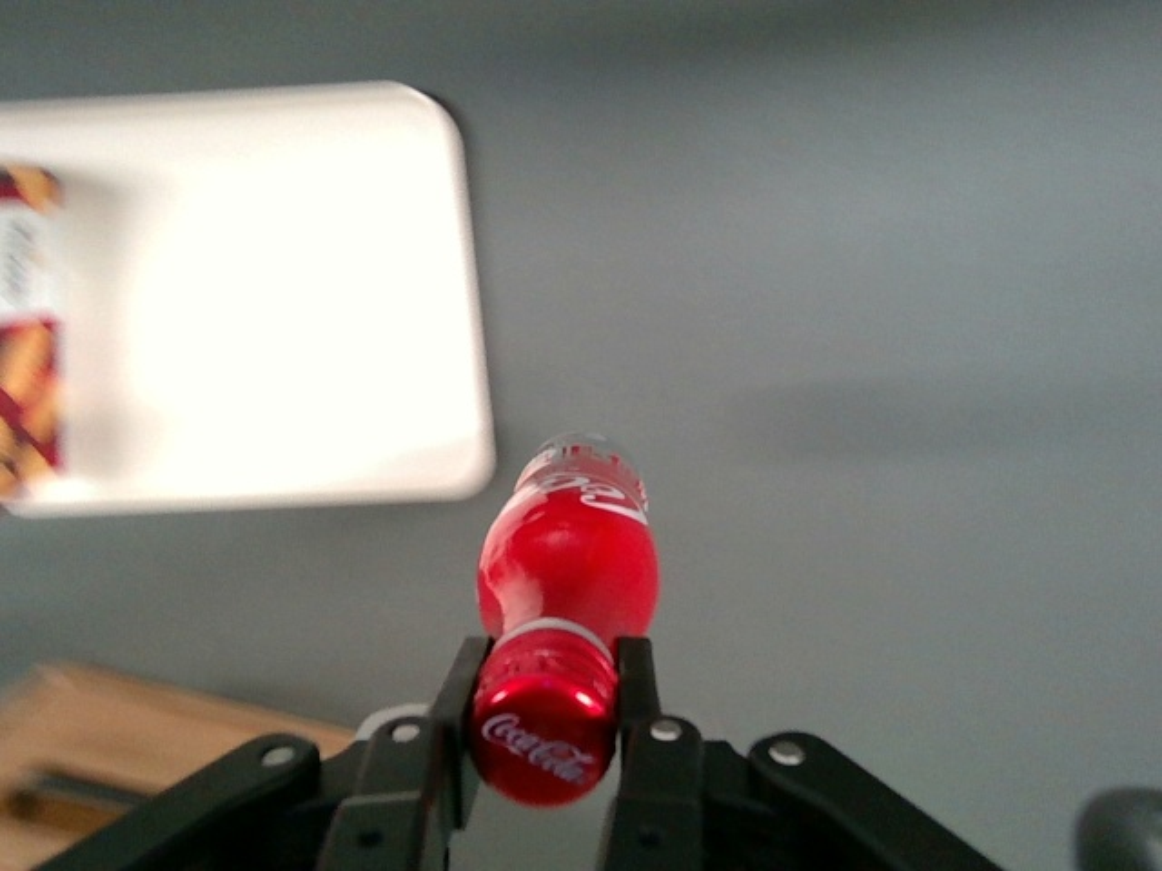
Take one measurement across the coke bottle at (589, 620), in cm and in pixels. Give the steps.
Physical size ≈ 3.9 cm
Endpoints: (481, 615), (648, 623)
Size in pixels = √((648 - 481)² + (623 - 615)²) = 167 px
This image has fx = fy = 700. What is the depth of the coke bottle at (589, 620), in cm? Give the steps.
Depth = focal length · physical size / size in pixels = 700 · 3.9 / 167 = 16.3 cm
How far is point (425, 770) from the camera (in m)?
0.10
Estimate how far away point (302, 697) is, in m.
0.56
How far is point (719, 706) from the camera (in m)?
0.56
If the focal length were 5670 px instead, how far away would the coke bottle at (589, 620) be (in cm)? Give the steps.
Depth = focal length · physical size / size in pixels = 5670 · 3.9 / 167 = 132.4 cm
